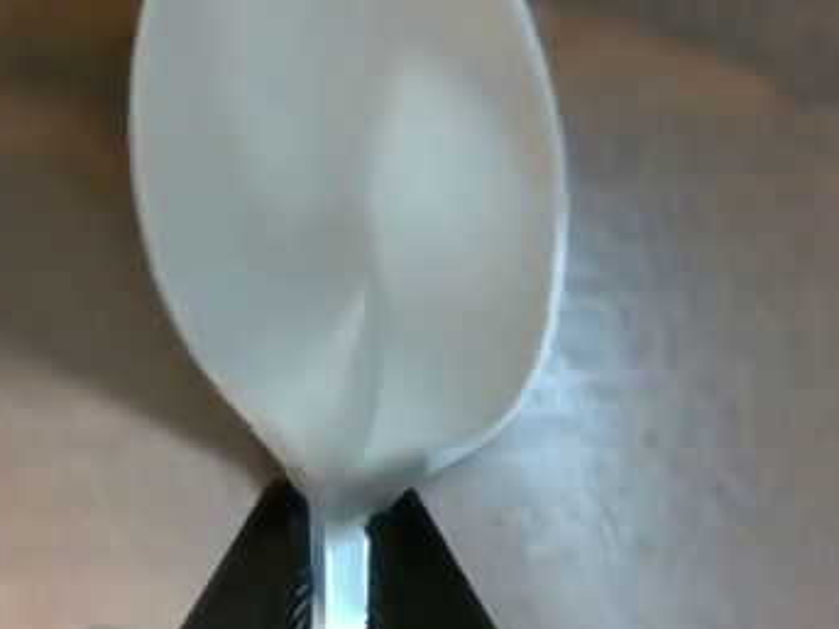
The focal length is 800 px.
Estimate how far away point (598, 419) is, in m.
0.093
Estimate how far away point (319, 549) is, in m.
0.094
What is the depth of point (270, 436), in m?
0.090
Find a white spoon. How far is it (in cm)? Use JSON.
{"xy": [399, 108], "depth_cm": 6.8}
